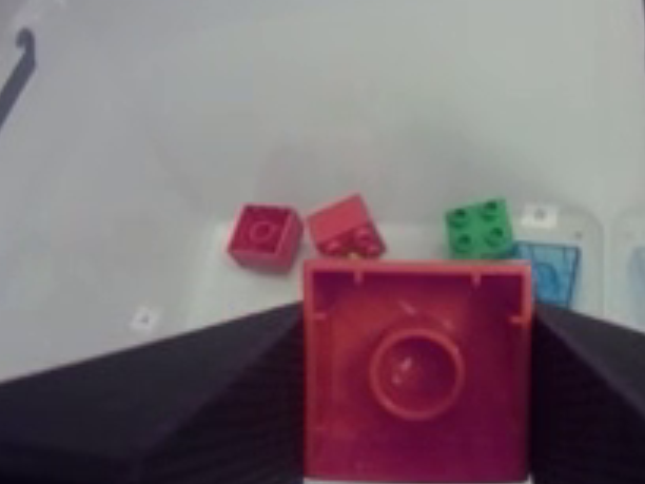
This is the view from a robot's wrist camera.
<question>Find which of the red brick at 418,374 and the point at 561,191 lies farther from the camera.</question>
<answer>The point at 561,191.</answer>
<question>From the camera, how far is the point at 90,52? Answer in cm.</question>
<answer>33.7cm.</answer>
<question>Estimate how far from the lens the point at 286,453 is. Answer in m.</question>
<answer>0.087m.</answer>
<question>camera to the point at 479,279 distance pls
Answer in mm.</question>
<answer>95mm.</answer>
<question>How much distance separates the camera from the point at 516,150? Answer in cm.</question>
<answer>33.0cm.</answer>
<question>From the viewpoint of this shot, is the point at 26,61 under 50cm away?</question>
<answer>Yes.</answer>
